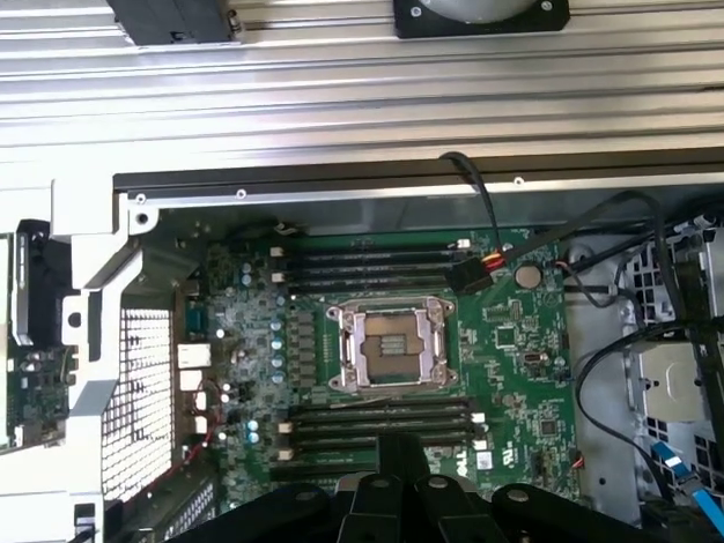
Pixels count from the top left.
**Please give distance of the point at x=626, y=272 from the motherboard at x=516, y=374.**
As the crow flies, the point at x=626, y=272 to the motherboard at x=516, y=374 is 133 mm.

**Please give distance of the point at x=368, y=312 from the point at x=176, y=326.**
As the crow flies, the point at x=368, y=312 to the point at x=176, y=326 is 147 mm.

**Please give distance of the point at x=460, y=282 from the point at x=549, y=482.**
As the crow flies, the point at x=460, y=282 to the point at x=549, y=482 is 223 mm.

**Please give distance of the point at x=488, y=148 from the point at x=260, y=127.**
As the crow flies, the point at x=488, y=148 to the point at x=260, y=127 is 203 mm.

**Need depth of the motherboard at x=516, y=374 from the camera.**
Relative to the camera, the motherboard at x=516, y=374 sits at a depth of 365 mm.

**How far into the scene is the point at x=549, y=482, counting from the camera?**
The distance from the camera to the point at x=549, y=482 is 355 mm.

